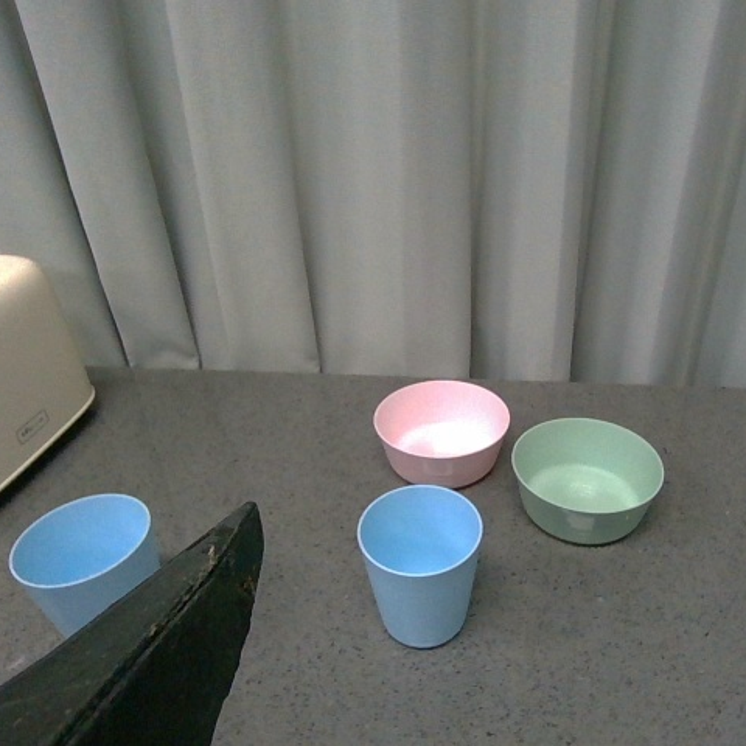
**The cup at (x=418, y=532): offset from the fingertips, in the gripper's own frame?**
left: 32 mm, down: 235 mm, forward: 241 mm

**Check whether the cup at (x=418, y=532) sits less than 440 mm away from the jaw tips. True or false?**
true

